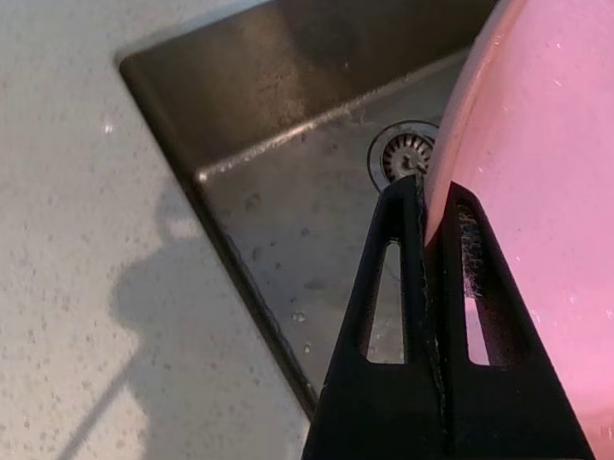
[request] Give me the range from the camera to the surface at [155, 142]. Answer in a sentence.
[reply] Looking through the camera, the surface at [155, 142] is about 0.419 meters away.
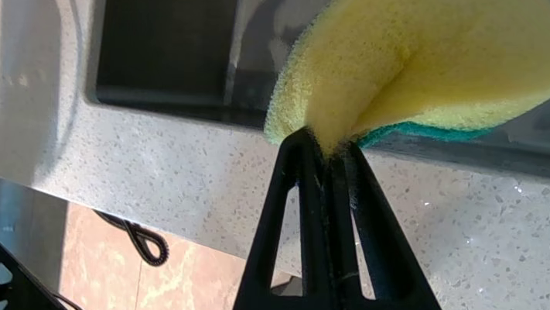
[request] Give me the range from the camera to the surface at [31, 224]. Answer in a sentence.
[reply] Looking through the camera, the surface at [31, 224] is about 1.992 meters away.
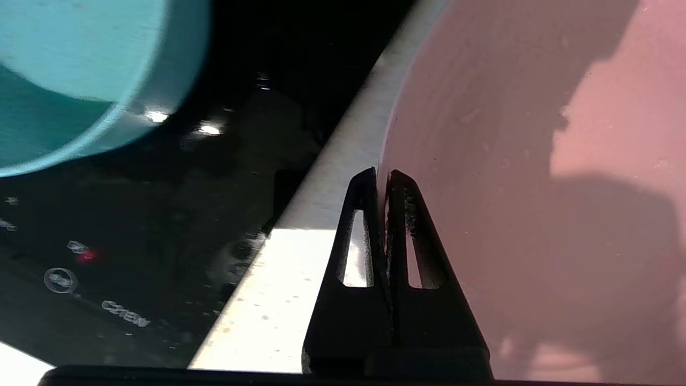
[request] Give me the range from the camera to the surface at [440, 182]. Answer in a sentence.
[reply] Looking through the camera, the surface at [440, 182] is about 0.150 meters away.
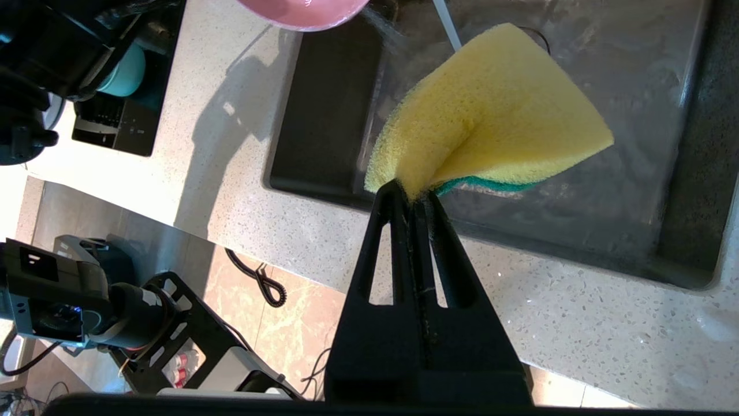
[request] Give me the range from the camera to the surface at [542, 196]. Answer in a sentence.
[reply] Looking through the camera, the surface at [542, 196] is about 0.551 meters away.
